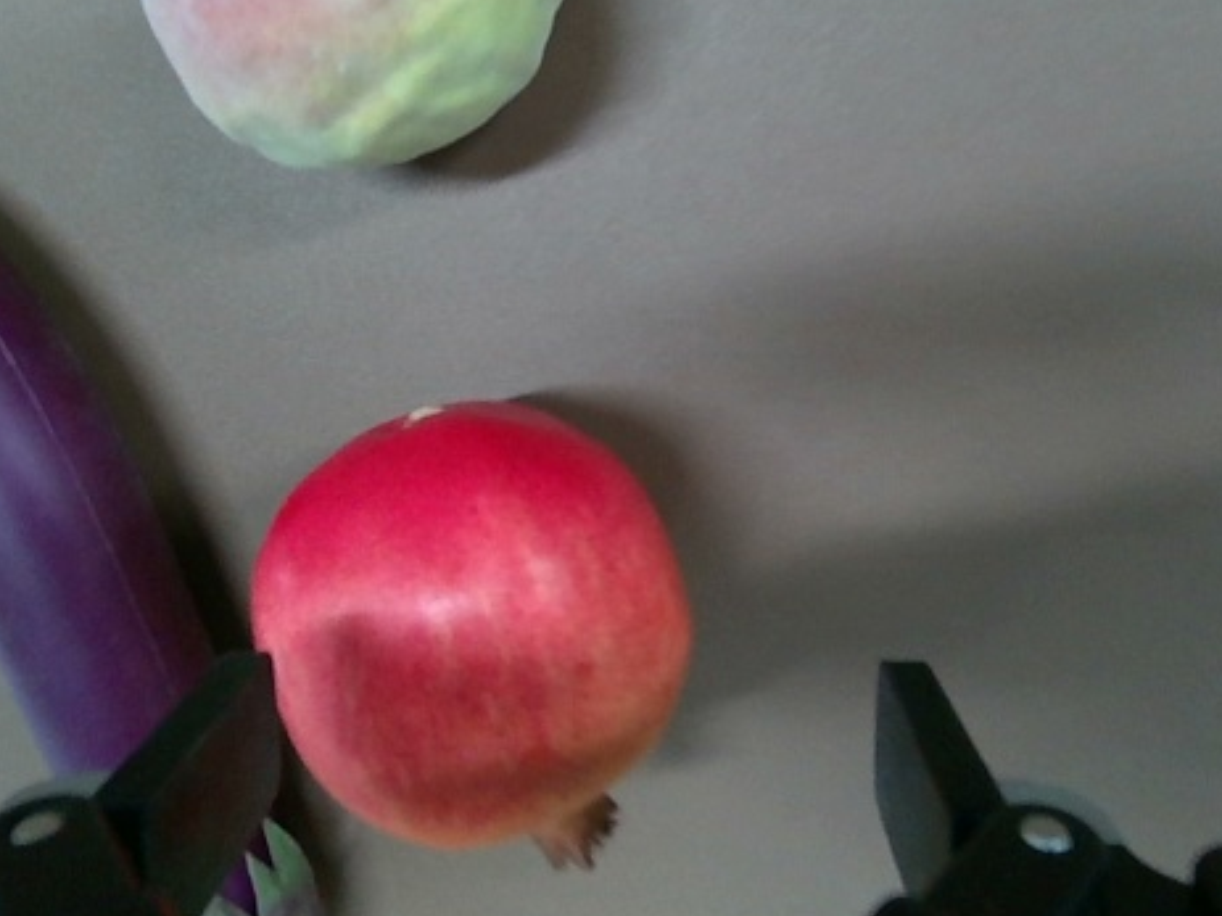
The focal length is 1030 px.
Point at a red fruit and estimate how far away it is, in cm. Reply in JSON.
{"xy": [473, 624], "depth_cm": 15.4}
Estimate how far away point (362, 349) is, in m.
0.229
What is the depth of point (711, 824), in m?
0.227
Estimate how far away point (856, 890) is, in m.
0.224
